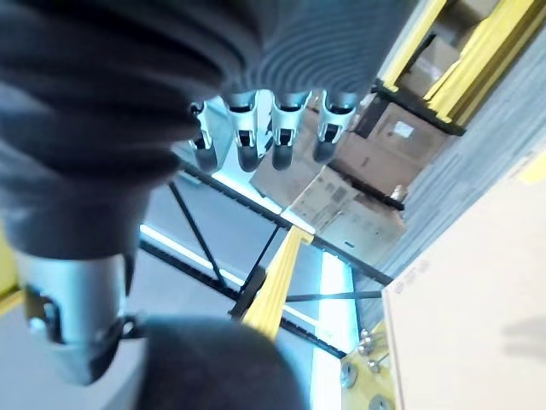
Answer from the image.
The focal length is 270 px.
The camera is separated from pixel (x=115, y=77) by 63 mm.
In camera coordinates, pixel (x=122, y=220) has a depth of 83 mm.
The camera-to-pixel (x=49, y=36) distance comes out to 55 mm.
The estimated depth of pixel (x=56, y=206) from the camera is 86 mm.
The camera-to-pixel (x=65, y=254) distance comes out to 96 mm.
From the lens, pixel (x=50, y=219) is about 90 mm away.
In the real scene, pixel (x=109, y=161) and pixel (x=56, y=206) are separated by 25 mm, point to point.
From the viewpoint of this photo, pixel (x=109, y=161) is 79 mm away.
